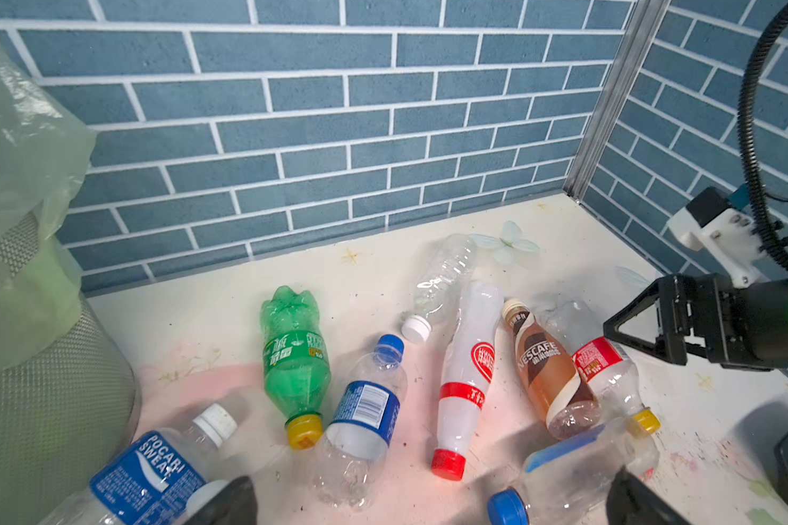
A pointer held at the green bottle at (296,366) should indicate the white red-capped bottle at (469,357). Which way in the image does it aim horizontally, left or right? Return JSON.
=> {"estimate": "right"}
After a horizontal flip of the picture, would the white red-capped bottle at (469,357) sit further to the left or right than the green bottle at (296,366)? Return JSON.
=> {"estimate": "left"}
